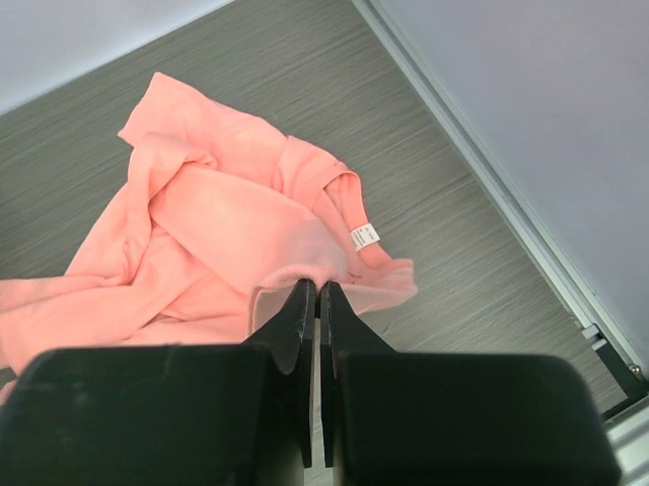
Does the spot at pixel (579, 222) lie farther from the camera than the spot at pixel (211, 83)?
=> no
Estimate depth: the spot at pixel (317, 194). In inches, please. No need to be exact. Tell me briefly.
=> Depth: 19 inches.
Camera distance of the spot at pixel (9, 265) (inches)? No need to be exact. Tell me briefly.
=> About 20 inches.
